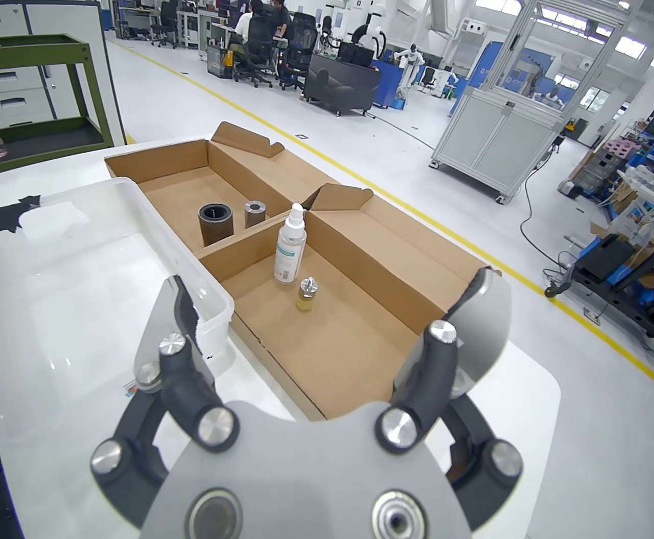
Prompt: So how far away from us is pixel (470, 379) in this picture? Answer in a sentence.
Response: Seen from the camera, pixel (470, 379) lies at a depth of 0.08 meters.

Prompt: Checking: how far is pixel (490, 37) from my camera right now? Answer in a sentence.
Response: Relative to the camera, pixel (490, 37) sits at a depth of 5.29 meters.

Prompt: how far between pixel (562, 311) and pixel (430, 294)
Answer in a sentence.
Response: The direct distance between pixel (562, 311) and pixel (430, 294) works out to 1.93 meters.

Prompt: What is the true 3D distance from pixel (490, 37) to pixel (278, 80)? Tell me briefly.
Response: Pixel (490, 37) and pixel (278, 80) are 5.35 meters apart.

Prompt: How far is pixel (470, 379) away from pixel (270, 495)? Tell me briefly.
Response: distance from pixel (470, 379) to pixel (270, 495) is roughly 0.07 meters

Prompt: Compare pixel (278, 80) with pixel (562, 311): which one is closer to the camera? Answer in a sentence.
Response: From the camera's viewpoint, the closer of pixel (278, 80) and pixel (562, 311) is pixel (562, 311).

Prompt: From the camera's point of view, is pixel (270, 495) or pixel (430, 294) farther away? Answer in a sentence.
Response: Comparing pixel (270, 495) and pixel (430, 294), the more distant object is pixel (430, 294).

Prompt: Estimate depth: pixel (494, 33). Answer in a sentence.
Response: As far as I can tell, pixel (494, 33) is 5.05 meters from the camera.

